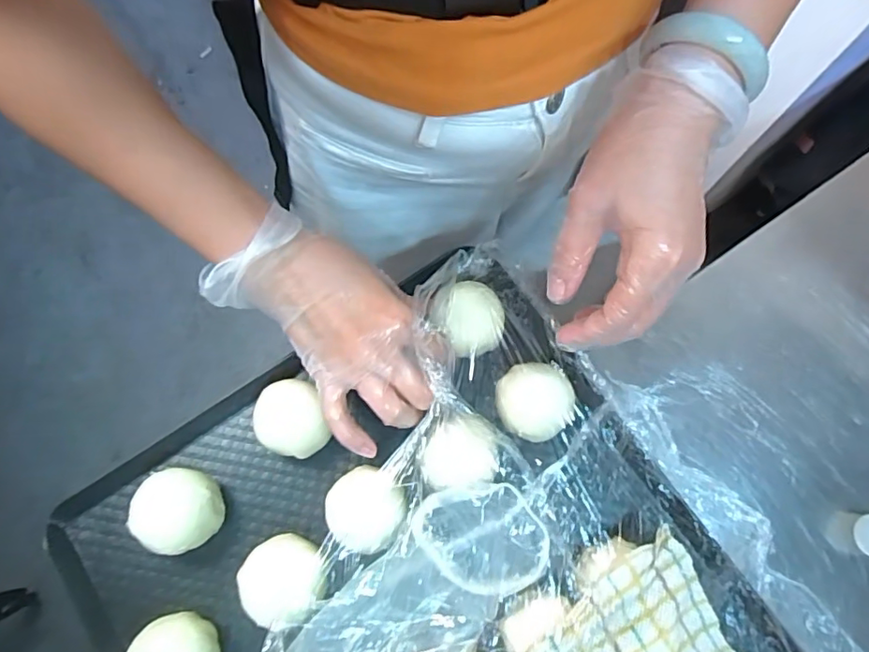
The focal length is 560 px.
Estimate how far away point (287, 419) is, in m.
0.350
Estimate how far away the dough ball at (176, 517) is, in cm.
34.7
